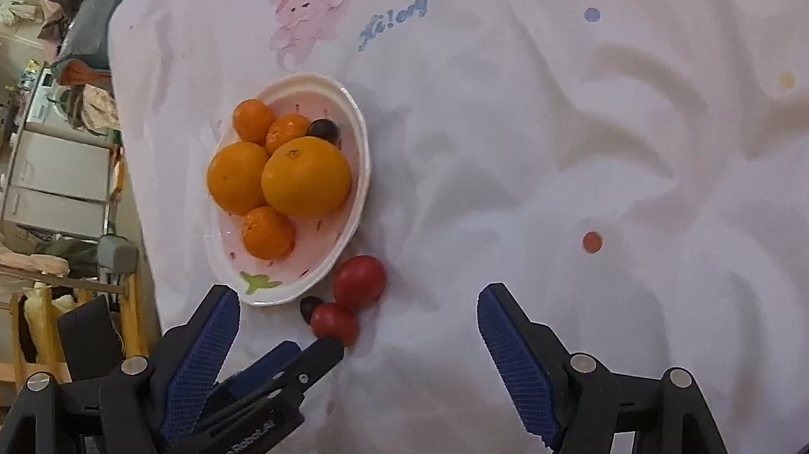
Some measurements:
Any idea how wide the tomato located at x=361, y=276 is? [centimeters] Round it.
Approximately 3 centimetres
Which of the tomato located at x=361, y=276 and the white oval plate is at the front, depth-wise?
The tomato
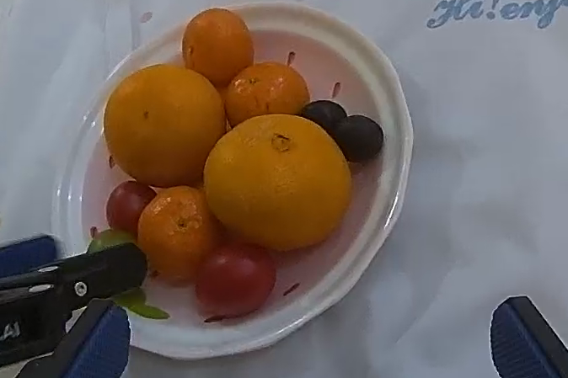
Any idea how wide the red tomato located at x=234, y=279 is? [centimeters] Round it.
Approximately 3 centimetres
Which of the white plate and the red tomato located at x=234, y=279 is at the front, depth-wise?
The red tomato
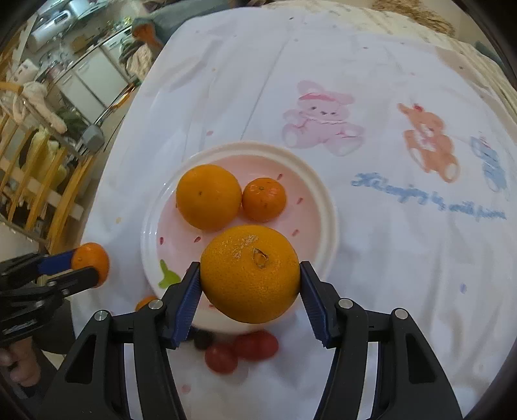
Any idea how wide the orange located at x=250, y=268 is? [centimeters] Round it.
Approximately 6 centimetres
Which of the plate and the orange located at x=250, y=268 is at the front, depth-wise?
The orange
